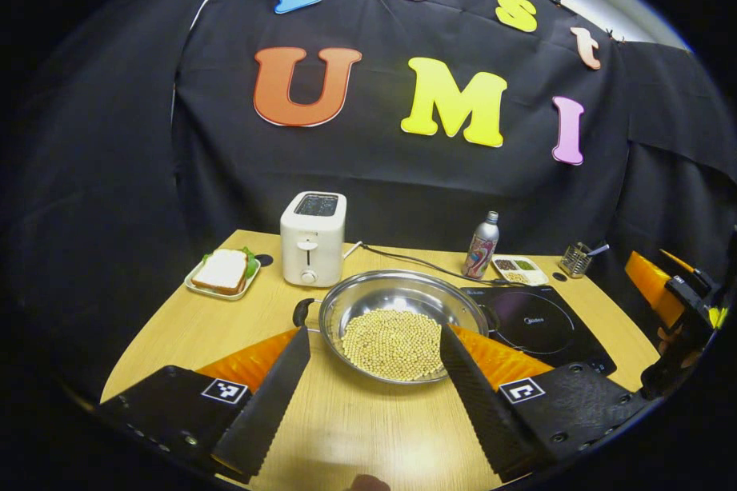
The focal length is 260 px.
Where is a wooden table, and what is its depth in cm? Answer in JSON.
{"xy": [206, 329], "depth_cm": 30.2}
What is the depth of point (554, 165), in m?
0.745
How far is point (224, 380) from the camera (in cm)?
6.7
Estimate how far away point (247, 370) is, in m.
0.084
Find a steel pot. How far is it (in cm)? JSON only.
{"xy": [394, 288], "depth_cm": 43.7}
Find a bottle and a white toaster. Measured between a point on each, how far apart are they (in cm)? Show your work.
Bottle: at (482, 245), depth ≈ 52.5 cm
White toaster: at (313, 237), depth ≈ 43.1 cm
Difference across the image ≈ 34.0 cm
Depth difference = 52.5 − 43.1 = 9.4 cm
Distance = √(difference across the image² + depth difference²) = √(34.0² + 9.4²) = 35.3 cm
